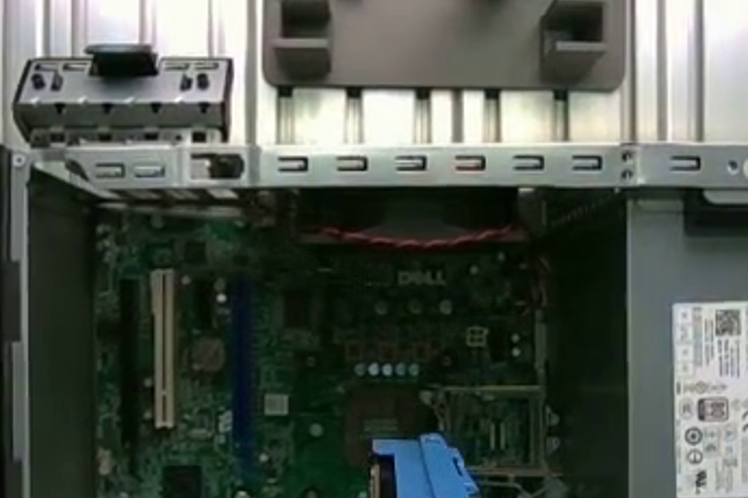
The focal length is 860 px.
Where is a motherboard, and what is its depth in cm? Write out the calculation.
Location: (263, 347)
Edge pixels: (99, 427), (546, 430)
Size in the image = √((546 − 99)² + (430 − 427)²) = 447 px
Actual size ≈ 24.2 cm
Depth = focal length × actual size ÷ size in the image = 860 × 24.2 ÷ 447 = 46.6 cm
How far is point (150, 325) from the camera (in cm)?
46.7
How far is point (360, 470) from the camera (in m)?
0.47
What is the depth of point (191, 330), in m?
0.47
